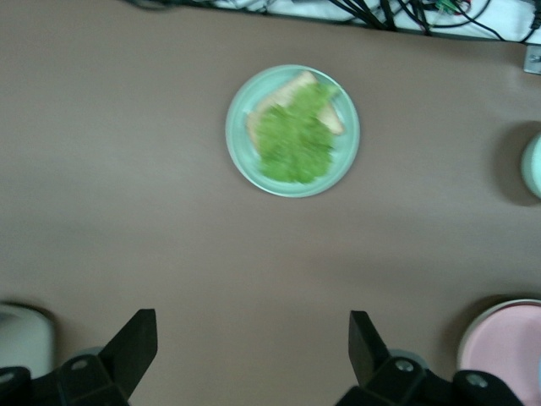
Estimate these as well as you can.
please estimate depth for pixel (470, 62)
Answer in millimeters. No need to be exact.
511

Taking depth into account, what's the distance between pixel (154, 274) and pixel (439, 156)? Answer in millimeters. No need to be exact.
499

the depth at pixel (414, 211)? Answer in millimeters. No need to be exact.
522

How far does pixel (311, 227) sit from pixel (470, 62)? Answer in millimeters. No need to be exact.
361

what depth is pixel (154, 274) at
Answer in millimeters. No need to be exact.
538

